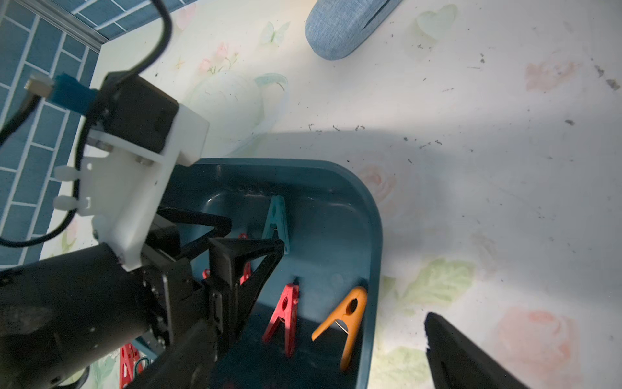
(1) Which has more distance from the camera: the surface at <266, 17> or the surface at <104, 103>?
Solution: the surface at <266, 17>
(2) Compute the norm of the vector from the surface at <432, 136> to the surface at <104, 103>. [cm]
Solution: 22.2 centimetres
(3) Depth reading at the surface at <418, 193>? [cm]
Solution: 18.7 centimetres
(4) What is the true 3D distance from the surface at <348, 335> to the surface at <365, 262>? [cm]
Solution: 5.6 centimetres
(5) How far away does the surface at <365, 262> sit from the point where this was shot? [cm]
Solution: 19.1 centimetres
